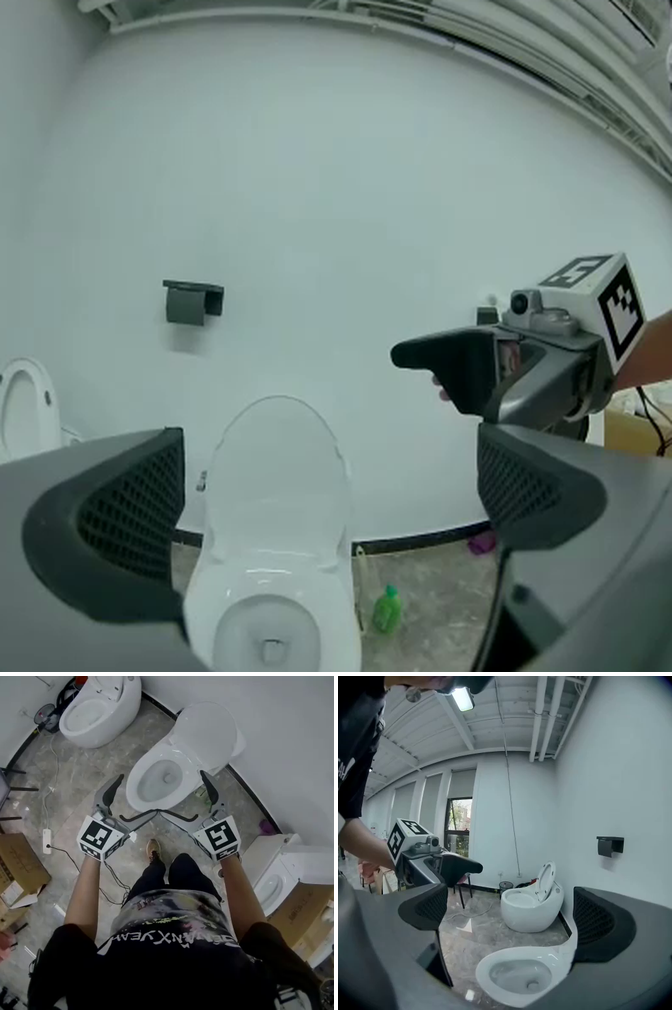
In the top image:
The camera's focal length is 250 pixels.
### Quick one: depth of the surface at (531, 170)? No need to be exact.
about 0.93 metres

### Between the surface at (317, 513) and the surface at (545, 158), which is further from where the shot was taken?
the surface at (545, 158)

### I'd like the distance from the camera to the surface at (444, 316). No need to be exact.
about 0.93 metres

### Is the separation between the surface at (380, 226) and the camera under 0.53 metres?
no

